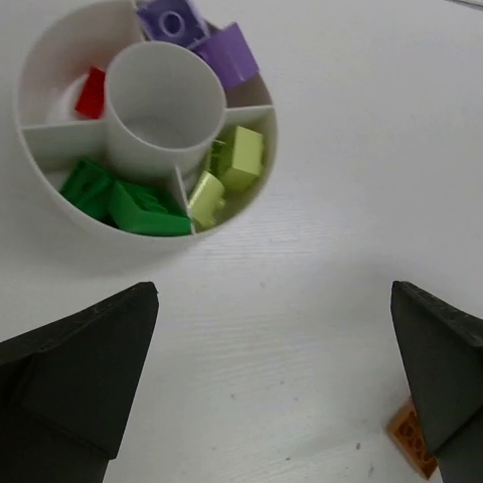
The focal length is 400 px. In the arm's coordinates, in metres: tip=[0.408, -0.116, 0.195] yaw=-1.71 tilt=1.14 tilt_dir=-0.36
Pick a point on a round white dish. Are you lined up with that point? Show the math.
Round white dish: pixel (37, 59)
Spot straight below the gripper: (184, 309)
Offset right in the image ≈ -0.104 m
Offset up in the image ≈ 0.134 m
Image right, in the arm's axes = (cos(yaw), sin(yaw)) = (cos(-1.71), sin(-1.71)) = (-0.139, -0.990)
Image up, in the arm's axes = (-sin(yaw), cos(yaw)) = (0.990, -0.139)
Move = offset right * image right + offset up * image up = -0.104 * (-0.139, -0.990) + 0.134 * (0.990, -0.139) = (0.147, 0.084) m
Target = tip + move = (0.408, -0.116) + (0.147, 0.084) = (0.555, -0.032) m
Length of the move = sqrt(0.147^2 + 0.084^2) = 0.169 m
Lined up (within 0.02 m)? 0.169 >= 0.02, so no
